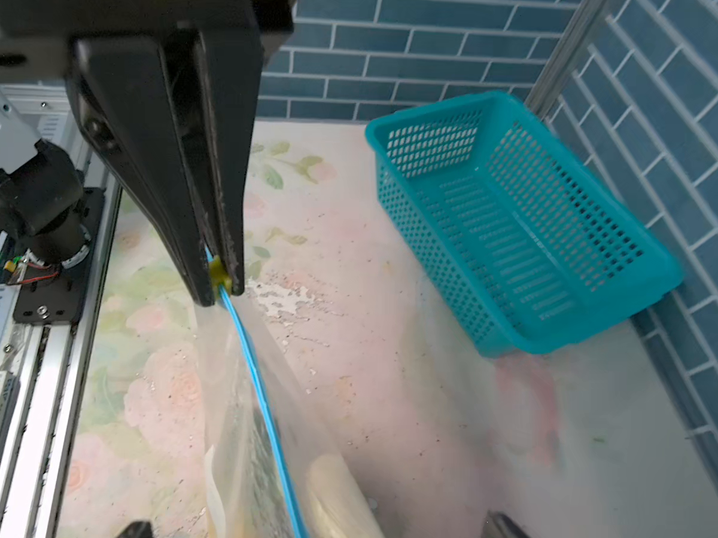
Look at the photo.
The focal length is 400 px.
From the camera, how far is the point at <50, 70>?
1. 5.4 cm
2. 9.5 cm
2. 9.5 cm
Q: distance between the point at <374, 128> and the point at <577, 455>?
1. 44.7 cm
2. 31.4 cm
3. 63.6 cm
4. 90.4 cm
1. 44.7 cm
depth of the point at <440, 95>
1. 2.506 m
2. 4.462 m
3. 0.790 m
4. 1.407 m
3. 0.790 m
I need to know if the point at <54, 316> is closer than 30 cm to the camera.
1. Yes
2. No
2. No
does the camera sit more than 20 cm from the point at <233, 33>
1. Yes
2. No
2. No
